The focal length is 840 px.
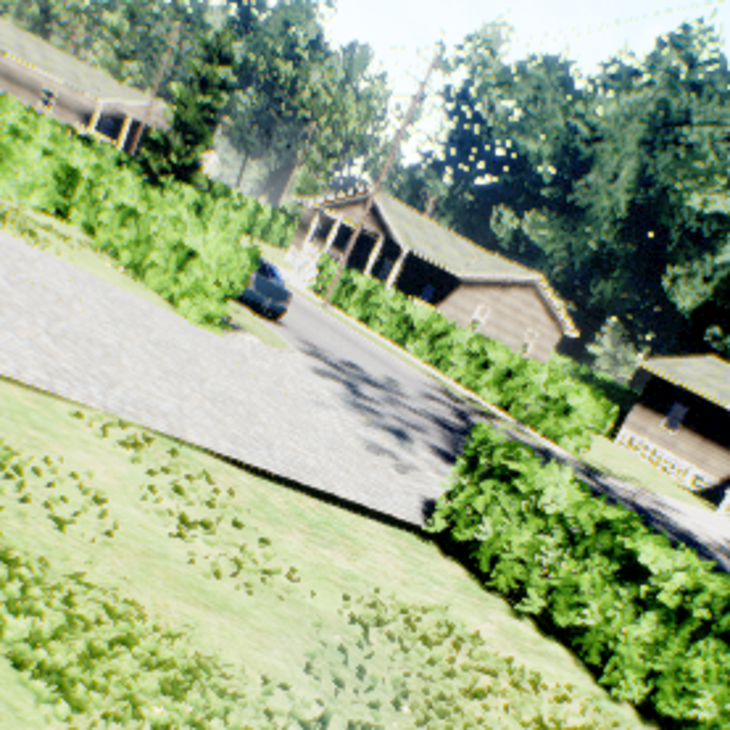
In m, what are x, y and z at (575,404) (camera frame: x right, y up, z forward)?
(7.81, -1.67, 31.75)

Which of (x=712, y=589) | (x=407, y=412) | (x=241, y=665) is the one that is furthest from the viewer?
(x=407, y=412)

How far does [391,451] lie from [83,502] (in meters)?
10.5

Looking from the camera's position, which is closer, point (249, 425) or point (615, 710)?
point (615, 710)

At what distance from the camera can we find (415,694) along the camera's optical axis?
6.65 m

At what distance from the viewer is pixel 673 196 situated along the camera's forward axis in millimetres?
82851

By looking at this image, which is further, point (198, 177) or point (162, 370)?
point (198, 177)

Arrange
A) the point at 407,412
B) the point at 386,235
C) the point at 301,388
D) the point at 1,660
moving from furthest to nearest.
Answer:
the point at 386,235 → the point at 407,412 → the point at 301,388 → the point at 1,660

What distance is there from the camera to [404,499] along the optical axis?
13650mm

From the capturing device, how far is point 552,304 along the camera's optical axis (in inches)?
2278

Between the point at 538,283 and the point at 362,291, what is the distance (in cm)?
1670

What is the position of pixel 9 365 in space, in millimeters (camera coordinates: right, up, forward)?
(-3703, -53, 8846)

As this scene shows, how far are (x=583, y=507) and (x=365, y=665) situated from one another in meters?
4.71

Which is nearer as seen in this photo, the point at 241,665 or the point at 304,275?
the point at 241,665

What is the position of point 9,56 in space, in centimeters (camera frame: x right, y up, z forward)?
(-2751, 2293, 7017)

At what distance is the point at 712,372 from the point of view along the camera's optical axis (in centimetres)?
4768

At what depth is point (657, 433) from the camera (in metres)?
46.2

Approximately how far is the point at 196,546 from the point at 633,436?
4348 cm

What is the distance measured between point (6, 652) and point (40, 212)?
82.7ft

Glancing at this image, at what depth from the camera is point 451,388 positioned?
3374cm

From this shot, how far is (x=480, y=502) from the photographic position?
38.2 ft

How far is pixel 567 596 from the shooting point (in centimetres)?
1009

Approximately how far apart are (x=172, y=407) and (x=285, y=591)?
4.28m
